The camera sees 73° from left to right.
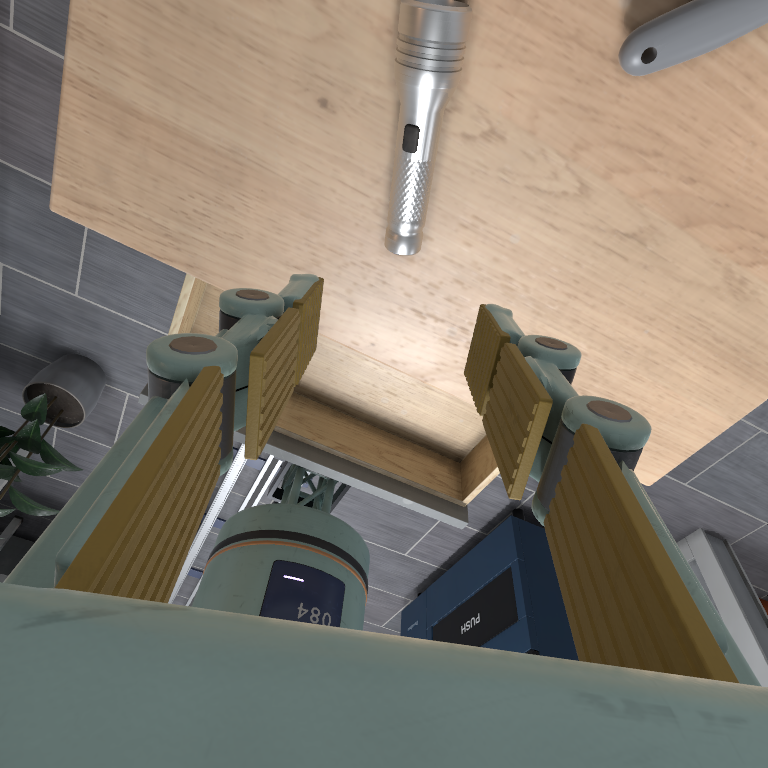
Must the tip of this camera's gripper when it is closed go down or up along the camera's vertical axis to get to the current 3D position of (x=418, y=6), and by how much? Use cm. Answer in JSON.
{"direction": "up", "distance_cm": 20.4}

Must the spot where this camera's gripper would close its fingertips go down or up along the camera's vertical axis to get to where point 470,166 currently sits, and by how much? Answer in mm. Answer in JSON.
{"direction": "up", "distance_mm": 150}

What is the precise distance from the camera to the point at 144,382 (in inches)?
67.86

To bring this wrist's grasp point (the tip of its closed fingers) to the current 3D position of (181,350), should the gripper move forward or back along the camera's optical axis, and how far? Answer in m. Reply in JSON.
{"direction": "back", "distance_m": 0.079}

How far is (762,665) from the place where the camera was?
1610 mm

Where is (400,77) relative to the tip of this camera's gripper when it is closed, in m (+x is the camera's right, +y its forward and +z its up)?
(0.006, 0.129, 0.180)

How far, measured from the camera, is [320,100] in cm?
37.1

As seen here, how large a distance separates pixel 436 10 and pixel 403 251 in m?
0.156

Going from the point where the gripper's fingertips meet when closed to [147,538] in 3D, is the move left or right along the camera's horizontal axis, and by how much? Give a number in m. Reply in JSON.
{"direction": "left", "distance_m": 0.040}

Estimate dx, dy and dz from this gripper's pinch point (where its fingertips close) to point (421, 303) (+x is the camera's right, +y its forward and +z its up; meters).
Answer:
(0.029, 0.268, 0.058)

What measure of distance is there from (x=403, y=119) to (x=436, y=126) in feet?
0.075

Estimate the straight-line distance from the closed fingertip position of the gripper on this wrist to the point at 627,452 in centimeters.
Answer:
9.8

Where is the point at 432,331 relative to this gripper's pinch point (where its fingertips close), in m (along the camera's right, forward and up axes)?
(0.041, 0.286, 0.035)

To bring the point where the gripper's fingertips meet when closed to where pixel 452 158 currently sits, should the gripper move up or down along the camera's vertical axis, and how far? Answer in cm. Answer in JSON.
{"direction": "up", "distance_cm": 15.5}

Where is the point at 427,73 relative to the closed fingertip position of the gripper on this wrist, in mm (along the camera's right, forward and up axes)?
(22, 119, 176)

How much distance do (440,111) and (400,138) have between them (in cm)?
3.2

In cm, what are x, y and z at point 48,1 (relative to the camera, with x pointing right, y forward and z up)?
(-70.1, 108.1, 80.0)

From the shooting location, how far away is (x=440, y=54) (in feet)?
1.023

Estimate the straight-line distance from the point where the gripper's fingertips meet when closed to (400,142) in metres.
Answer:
0.220

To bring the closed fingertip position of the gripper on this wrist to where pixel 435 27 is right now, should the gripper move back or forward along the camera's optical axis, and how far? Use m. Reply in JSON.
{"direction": "forward", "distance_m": 0.103}
